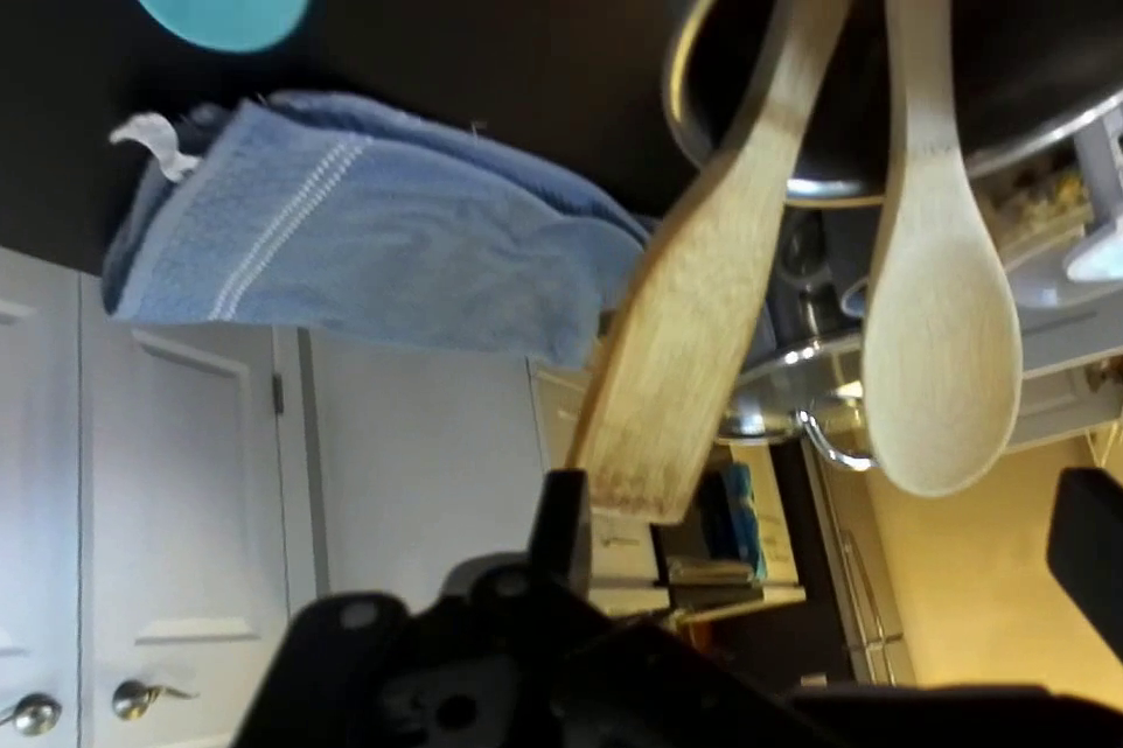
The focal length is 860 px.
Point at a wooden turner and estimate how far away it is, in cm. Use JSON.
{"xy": [691, 307], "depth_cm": 23.3}
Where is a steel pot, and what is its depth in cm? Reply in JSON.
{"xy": [1054, 56], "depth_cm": 24.4}
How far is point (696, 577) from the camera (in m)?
2.461
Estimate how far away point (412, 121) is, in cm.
44.3
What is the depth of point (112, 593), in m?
1.618
